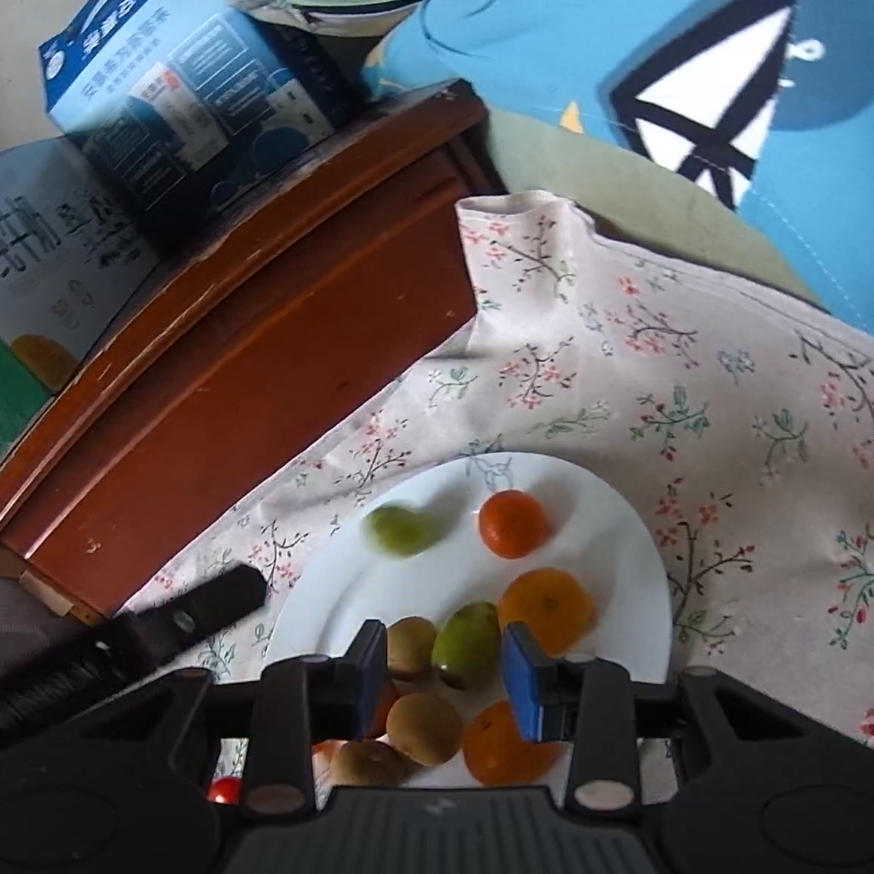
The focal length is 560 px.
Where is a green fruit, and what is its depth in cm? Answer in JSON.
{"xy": [465, 656], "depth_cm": 21.3}
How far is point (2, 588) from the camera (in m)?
0.499
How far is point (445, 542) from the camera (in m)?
0.284
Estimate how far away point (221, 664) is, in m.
0.326
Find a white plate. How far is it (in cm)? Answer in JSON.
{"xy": [348, 586], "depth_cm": 29.8}
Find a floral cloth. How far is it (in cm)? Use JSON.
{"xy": [840, 504], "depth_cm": 16.6}
